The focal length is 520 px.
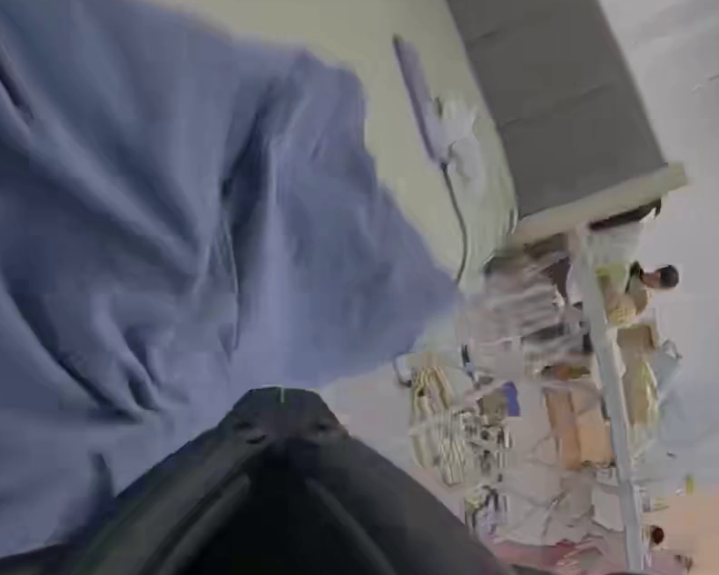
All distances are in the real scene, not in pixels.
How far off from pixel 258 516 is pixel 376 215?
181mm

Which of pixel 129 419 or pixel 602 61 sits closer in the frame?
pixel 129 419

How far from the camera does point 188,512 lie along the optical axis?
75 millimetres

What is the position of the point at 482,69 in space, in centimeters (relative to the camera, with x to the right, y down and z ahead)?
(23.0, -38.0, 85.3)

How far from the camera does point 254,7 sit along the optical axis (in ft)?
0.913

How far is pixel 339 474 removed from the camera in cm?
8.3

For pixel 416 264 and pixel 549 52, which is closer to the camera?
pixel 416 264

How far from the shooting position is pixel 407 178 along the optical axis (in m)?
0.484

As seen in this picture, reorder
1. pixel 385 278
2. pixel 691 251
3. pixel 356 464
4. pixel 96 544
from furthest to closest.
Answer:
pixel 691 251
pixel 385 278
pixel 356 464
pixel 96 544

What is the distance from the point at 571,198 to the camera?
0.852m

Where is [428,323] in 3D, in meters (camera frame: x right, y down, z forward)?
(0.041, 0.022, 0.308)

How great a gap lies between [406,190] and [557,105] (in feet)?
1.681

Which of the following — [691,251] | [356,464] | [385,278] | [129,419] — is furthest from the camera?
[691,251]

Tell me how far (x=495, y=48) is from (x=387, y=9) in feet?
1.141

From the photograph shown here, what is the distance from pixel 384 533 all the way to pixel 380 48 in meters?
0.525

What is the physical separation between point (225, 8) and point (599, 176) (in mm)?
762

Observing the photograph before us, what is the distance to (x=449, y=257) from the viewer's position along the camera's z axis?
579mm

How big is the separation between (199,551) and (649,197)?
3.022 ft

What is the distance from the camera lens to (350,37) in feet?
1.409

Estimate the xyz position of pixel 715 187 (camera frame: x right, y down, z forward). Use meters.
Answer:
(3.633, -0.800, 4.406)

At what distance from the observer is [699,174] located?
4.446 m

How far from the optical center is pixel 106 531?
6.6 cm

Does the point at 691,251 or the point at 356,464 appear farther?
the point at 691,251
